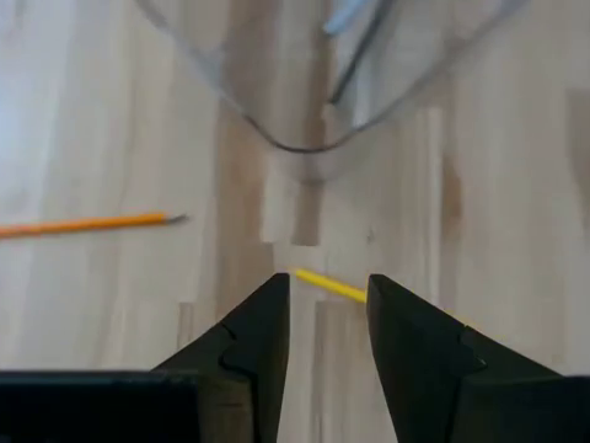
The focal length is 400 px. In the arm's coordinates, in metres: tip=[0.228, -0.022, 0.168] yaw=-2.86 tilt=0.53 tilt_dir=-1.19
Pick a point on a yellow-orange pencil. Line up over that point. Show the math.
Yellow-orange pencil: at (352, 289)
Where the gripper would land: (329, 296)
Offset right in the image ≈ 0.017 m
Offset up in the image ≈ 0.004 m
Image right, in the arm's axes = (cos(yaw), sin(yaw)) = (cos(-2.86), sin(-2.86)) = (-0.961, -0.278)
Image up, in the arm's axes = (-sin(yaw), cos(yaw)) = (0.278, -0.961)
Move = offset right × image right + offset up × image up = 0.017 × (-0.961, -0.278) + 0.004 × (0.278, -0.961) = (-0.015, -0.009) m
Goal = tip + move = (0.228, -0.022) + (-0.015, -0.009) = (0.213, -0.031) m
Length of the move = √((-0.015)² + (-0.009)²) = 0.017 m
Lined up already (within 0.02 m)? 0.017 < 0.02, so yes
